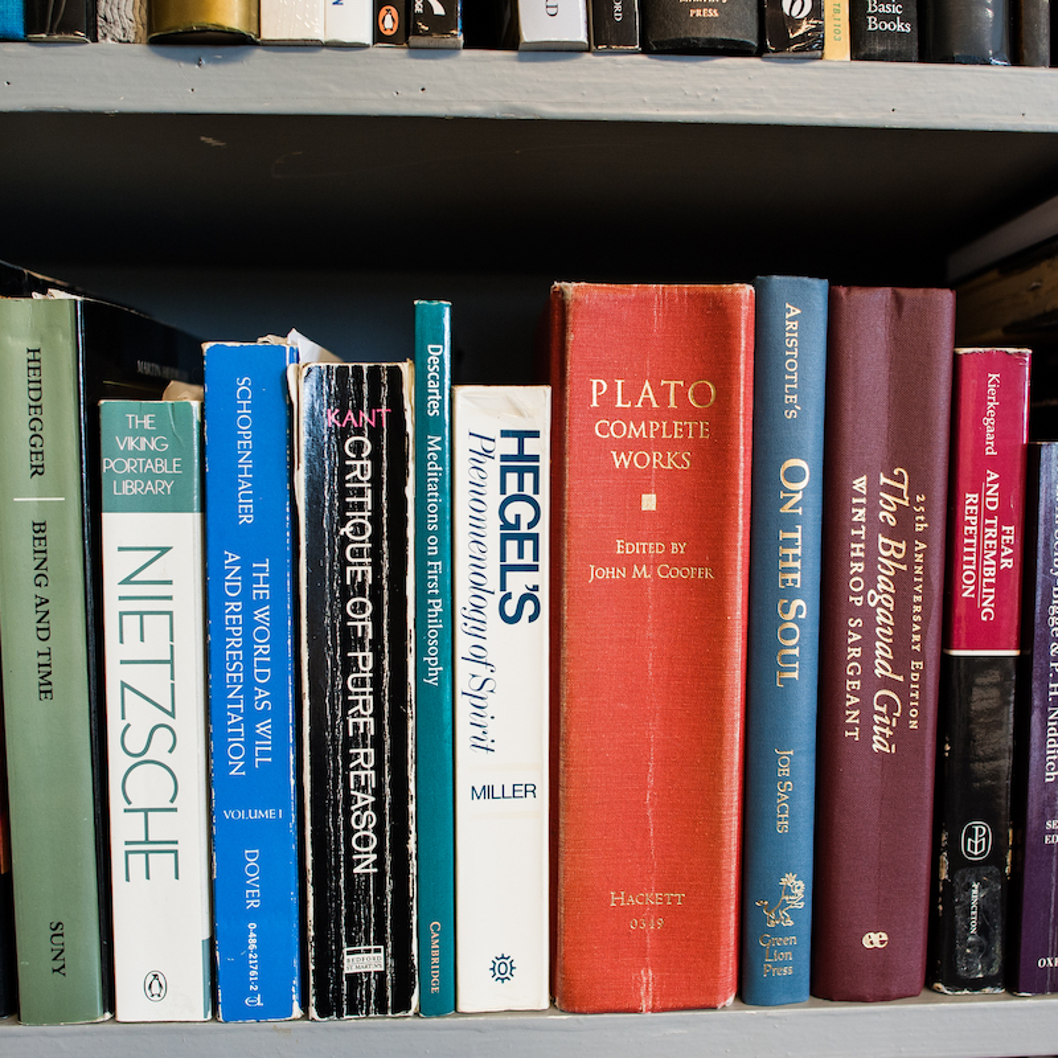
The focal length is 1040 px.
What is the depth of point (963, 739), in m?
0.344
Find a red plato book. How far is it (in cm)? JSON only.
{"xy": [647, 639], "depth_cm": 33.6}
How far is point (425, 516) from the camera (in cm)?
33.1
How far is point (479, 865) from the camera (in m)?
0.336
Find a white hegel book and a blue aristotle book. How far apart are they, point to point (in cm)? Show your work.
White hegel book: pixel (500, 688), depth ≈ 33.5 cm
Blue aristotle book: pixel (784, 642), depth ≈ 33.9 cm
Offset across the image ≈ 9.4 cm
Depth offset = 33.9 − 33.5 = 0.4 cm
Total distance = √(offset across the image² + depth offset²) = √(9.4² + 0.4²) = 9.4 cm
